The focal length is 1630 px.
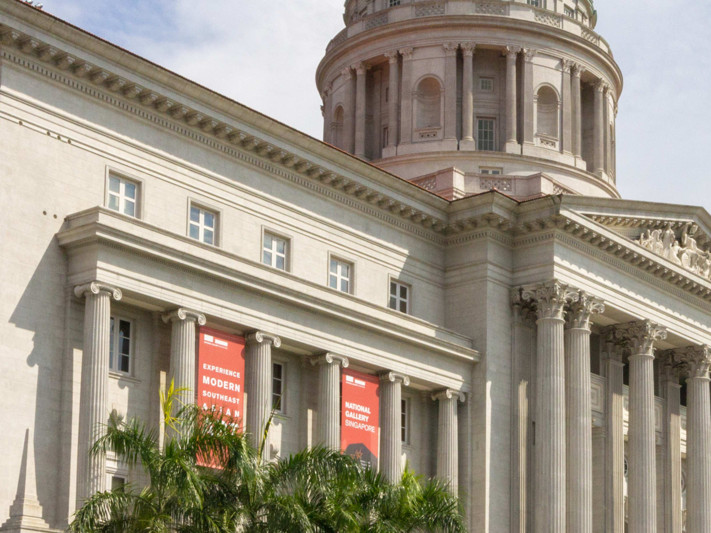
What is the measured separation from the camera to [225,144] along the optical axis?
50442mm

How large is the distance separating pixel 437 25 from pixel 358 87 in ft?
17.2

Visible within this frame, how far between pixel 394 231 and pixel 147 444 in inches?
751

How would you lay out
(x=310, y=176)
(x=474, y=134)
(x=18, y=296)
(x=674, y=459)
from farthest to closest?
(x=474, y=134) → (x=674, y=459) → (x=310, y=176) → (x=18, y=296)

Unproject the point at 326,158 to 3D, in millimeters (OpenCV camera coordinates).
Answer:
(-914, -3505, 52999)

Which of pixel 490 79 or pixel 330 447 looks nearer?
pixel 330 447

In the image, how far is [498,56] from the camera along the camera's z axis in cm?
7624

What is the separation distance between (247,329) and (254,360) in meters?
0.92

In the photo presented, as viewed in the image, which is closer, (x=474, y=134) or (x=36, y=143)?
(x=36, y=143)

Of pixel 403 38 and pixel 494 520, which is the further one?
pixel 403 38

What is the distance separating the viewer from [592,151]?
7753 centimetres

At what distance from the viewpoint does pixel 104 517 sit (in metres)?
40.2

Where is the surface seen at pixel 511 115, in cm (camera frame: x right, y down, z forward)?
(711, -692, 7429)

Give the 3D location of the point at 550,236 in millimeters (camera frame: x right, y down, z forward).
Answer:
(6823, -1057, 56890)

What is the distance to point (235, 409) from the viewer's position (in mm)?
47126

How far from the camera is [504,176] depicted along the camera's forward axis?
235 ft

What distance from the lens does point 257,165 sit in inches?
2027

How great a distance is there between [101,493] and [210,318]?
31.5 feet

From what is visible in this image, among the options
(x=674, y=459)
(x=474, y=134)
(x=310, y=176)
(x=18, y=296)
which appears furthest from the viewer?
(x=474, y=134)

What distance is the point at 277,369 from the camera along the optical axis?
50.5 m

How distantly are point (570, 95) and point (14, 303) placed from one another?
39.3m

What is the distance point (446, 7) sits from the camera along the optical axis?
76.4 m

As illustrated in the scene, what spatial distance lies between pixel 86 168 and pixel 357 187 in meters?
11.0
